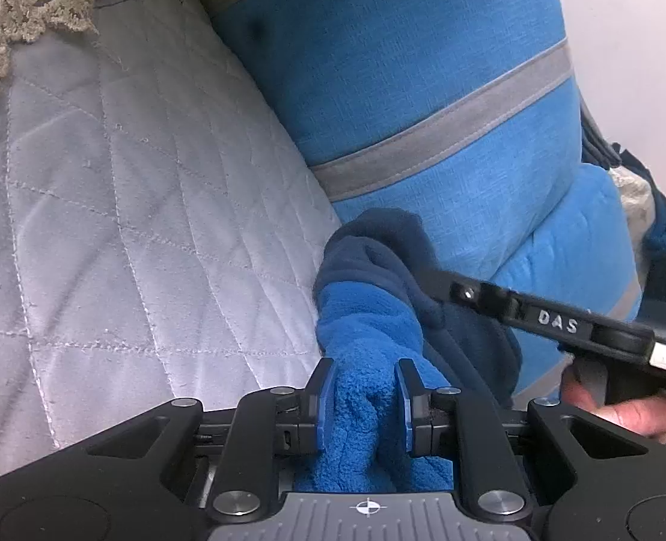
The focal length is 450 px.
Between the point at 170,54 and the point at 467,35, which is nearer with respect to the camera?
the point at 170,54

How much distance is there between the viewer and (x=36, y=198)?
97 millimetres

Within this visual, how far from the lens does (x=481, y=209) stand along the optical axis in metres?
0.370

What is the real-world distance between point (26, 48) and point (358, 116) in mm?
237

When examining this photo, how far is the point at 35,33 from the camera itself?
0.372 feet

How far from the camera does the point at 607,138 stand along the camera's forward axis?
2.252 feet

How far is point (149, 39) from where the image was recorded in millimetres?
194

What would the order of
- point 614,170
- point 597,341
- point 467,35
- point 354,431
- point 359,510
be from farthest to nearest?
point 614,170 > point 467,35 > point 597,341 > point 354,431 > point 359,510

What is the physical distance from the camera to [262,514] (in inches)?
2.27

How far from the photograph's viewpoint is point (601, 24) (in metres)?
0.574

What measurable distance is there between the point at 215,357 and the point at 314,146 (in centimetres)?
22.6

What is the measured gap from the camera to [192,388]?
11.9 cm

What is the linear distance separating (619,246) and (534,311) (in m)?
0.399

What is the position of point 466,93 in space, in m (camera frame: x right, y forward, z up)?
(0.104, 0.315, 0.140)

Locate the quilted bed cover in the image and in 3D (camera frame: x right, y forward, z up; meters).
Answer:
[89, 228], at (-0.070, 0.112, 0.012)

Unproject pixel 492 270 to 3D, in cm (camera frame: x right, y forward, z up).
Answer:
(15.8, 41.6, 0.0)

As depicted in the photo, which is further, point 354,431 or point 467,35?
point 467,35

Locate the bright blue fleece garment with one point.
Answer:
(366,324)

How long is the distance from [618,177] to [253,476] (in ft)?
2.278
